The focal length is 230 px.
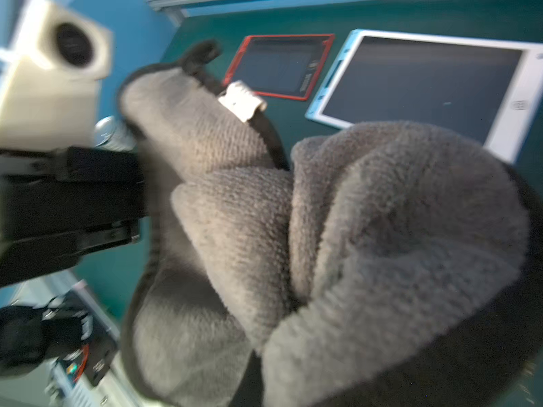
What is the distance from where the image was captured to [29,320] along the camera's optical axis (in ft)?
1.274

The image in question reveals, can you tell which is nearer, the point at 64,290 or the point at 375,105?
the point at 375,105

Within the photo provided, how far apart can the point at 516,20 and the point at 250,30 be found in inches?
19.69

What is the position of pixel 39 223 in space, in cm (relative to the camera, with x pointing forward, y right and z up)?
(12.4, -12.0, -1.0)

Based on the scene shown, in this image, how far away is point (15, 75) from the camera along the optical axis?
0.393ft

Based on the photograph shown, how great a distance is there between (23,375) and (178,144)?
1.713 ft

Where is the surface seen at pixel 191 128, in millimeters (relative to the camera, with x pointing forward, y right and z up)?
(102, -35, 32)

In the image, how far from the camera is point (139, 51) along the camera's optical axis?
0.646 meters

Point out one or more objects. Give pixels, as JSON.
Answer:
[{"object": "grey cloth", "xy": [376, 229]}]

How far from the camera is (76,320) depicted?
44.9 cm

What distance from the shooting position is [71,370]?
455 mm

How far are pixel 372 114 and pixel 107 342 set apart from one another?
59.0 centimetres

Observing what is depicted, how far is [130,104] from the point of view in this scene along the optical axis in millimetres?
126

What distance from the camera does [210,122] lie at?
0.339ft

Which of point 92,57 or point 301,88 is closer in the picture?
point 92,57

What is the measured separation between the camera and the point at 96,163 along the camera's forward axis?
5.77 inches

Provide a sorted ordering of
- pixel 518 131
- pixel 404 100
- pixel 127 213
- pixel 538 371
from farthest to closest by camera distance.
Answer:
pixel 404 100, pixel 518 131, pixel 538 371, pixel 127 213
